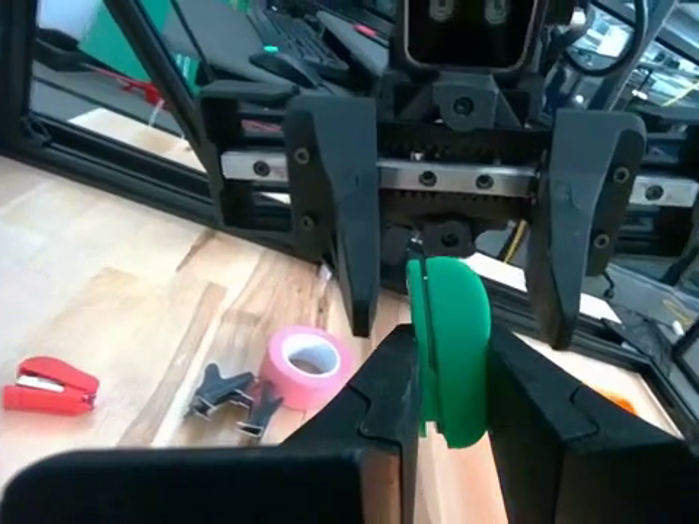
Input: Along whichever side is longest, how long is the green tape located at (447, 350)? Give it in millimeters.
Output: about 38 mm
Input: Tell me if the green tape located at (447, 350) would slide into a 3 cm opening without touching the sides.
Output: yes
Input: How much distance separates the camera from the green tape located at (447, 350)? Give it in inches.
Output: about 3.6 in
